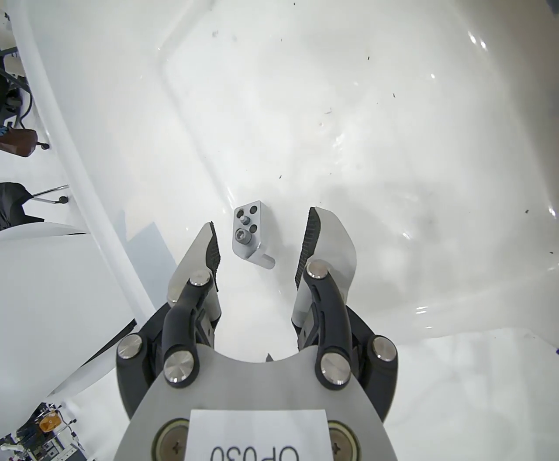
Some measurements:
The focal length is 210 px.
Depth reading at point (125, 224) in mm?
248 mm.
Looking at this photo, what's the depth of point (231, 391) in mm?
54 mm.
Who's closer to the camera, point (431, 74) or point (297, 62)?
Point (431, 74).
Judge whether point (339, 135) lies more than 280 mm away from the camera.
No.
Depth estimate for point (481, 70), please. Measure in mm.
90 mm.
Work out how far point (458, 43) is from the camera's viewpoint. Measure in mm.
91 mm.
